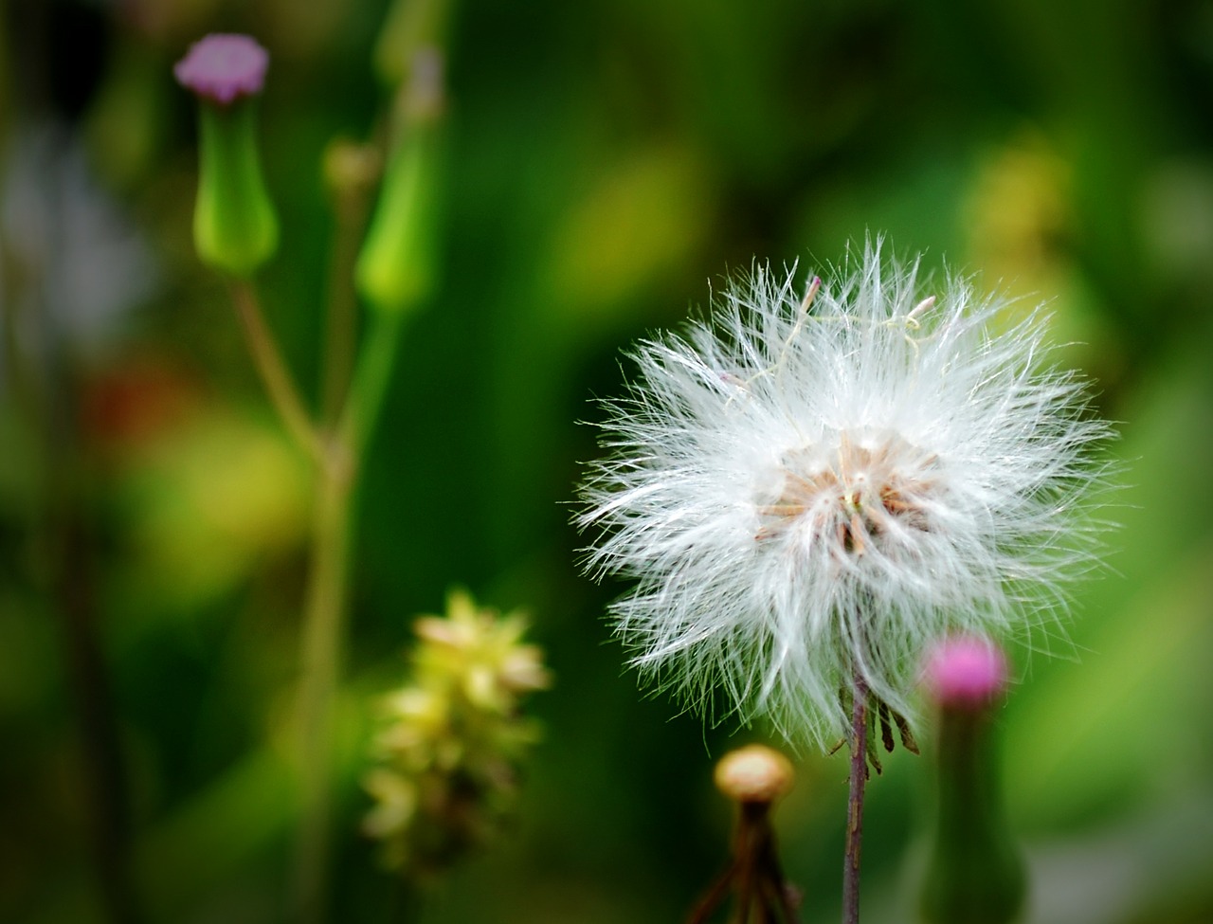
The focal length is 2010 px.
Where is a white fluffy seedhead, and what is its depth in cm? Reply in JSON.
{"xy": [837, 490], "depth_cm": 9.0}
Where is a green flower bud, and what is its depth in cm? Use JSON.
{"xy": [406, 205], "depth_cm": 12.7}
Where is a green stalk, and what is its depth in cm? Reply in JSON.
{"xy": [321, 678], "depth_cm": 12.4}
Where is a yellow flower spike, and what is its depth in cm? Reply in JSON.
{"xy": [454, 736], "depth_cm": 10.6}
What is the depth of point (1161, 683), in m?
0.17
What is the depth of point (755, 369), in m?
0.10
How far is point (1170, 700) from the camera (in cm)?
17.0
